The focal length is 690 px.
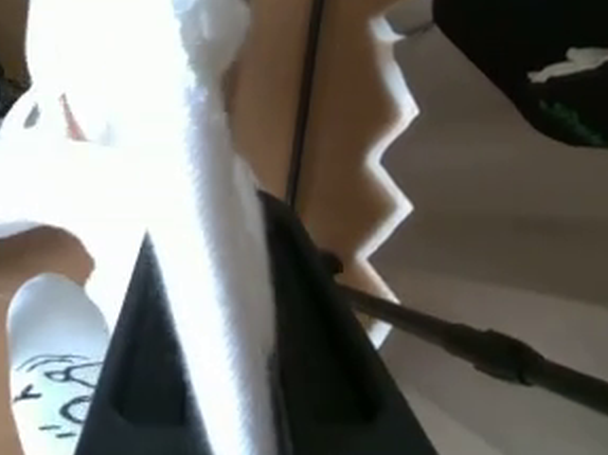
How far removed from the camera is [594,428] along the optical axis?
0.824m

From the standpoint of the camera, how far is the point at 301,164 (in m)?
1.275

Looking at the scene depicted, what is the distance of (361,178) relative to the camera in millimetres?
1314

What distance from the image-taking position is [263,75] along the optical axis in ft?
4.046

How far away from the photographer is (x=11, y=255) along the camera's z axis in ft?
3.802

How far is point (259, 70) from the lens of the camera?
1.232 m

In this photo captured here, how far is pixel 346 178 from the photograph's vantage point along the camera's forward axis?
1303 mm
